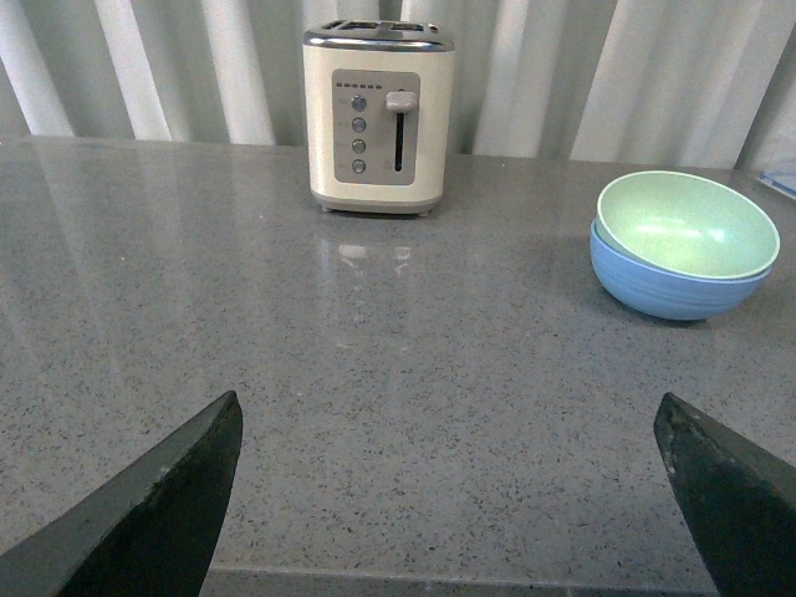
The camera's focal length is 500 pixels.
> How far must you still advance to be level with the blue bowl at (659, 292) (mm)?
242
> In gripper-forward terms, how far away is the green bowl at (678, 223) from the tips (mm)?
340
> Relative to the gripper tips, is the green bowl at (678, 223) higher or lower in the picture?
higher
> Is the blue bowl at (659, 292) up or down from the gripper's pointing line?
down
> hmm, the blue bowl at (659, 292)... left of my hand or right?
right
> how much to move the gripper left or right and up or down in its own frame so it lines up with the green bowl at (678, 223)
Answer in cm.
24.2 to the right, 8.7 down
